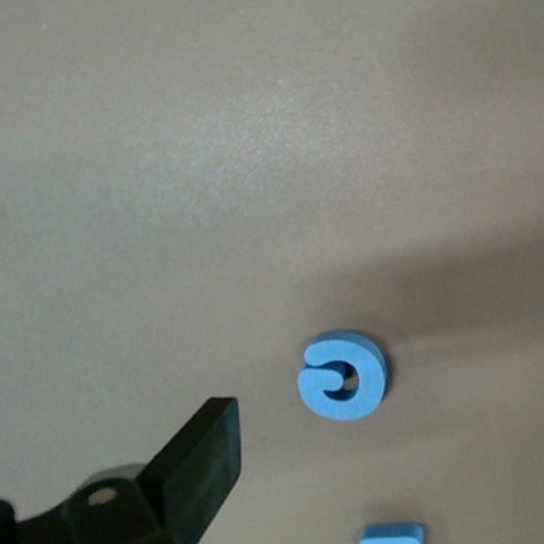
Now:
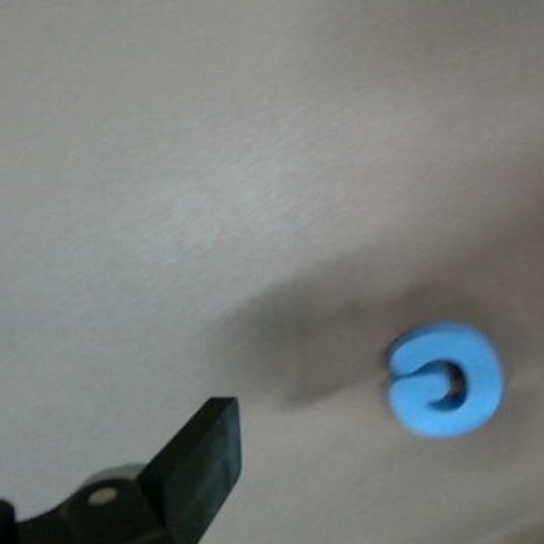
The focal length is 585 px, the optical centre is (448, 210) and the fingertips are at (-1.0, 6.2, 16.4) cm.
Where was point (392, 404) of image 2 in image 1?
[298, 386]
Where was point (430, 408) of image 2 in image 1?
[327, 395]
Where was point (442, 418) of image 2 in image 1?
[335, 404]
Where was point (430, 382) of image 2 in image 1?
[330, 376]
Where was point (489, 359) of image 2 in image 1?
[377, 371]
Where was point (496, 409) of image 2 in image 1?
[375, 409]
